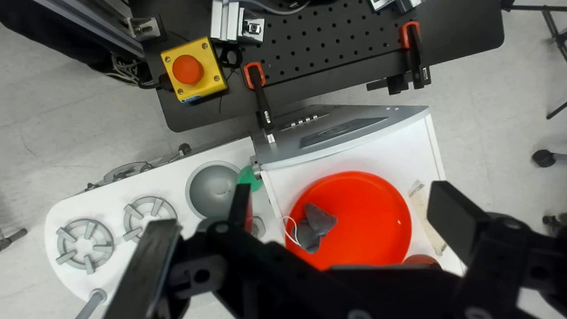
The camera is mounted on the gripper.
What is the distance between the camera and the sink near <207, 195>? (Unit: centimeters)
84.9 centimeters

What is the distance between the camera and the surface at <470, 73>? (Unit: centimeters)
130.0 centimeters

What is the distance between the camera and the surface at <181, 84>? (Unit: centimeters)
46.8 centimeters

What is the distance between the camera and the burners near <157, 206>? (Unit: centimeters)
80.6 centimeters

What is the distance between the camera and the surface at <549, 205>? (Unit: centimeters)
141.7 centimeters

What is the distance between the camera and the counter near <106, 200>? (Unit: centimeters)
79.9 centimeters

